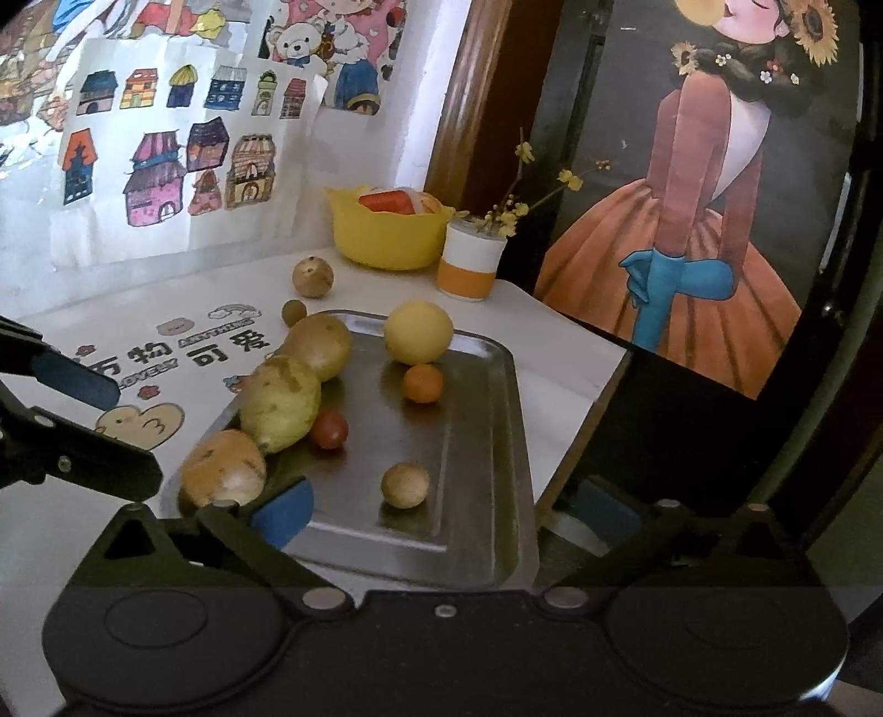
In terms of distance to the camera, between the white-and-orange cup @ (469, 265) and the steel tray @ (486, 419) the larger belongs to the white-and-orange cup.
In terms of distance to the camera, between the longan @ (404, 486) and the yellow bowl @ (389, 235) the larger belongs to the yellow bowl.
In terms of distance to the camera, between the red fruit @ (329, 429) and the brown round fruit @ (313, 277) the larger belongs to the brown round fruit.
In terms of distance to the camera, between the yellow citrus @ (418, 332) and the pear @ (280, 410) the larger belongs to the yellow citrus.
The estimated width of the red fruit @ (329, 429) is 2.3 centimetres.
